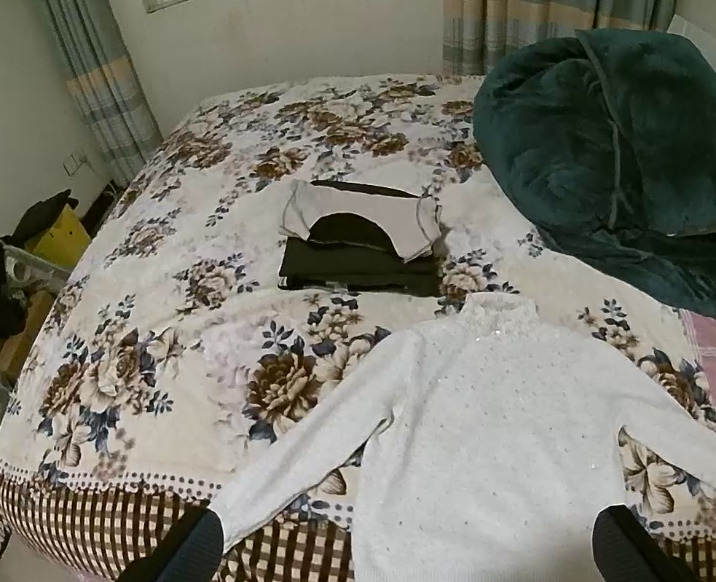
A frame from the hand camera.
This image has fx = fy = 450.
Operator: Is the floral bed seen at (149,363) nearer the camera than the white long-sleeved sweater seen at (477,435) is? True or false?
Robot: False.
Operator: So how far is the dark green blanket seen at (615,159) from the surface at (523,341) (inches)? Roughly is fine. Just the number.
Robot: 22
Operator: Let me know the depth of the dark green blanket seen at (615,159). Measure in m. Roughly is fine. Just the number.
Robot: 0.92
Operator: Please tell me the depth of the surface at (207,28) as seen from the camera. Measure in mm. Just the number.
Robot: 1800
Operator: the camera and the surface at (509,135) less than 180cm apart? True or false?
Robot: True.
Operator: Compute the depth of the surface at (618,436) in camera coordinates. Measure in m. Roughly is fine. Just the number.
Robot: 0.65
